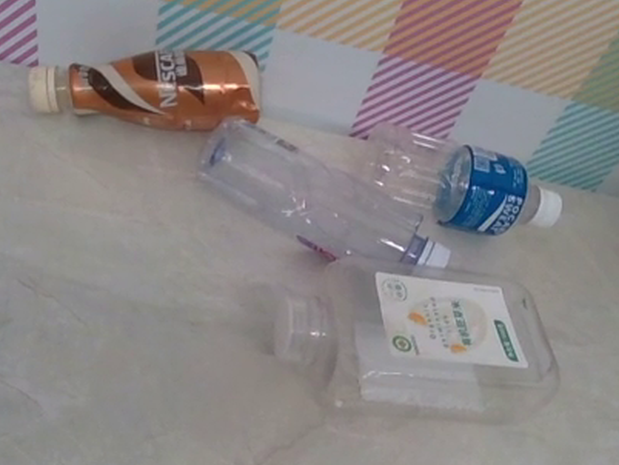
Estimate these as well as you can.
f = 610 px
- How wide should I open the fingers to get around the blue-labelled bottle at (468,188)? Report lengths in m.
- 0.061 m
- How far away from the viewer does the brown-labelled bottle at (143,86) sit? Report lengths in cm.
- 42.7 cm
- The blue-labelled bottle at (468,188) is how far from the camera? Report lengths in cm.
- 44.3 cm
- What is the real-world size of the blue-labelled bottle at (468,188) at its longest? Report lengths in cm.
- 15.6 cm
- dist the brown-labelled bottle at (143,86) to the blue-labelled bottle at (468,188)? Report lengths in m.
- 0.245 m
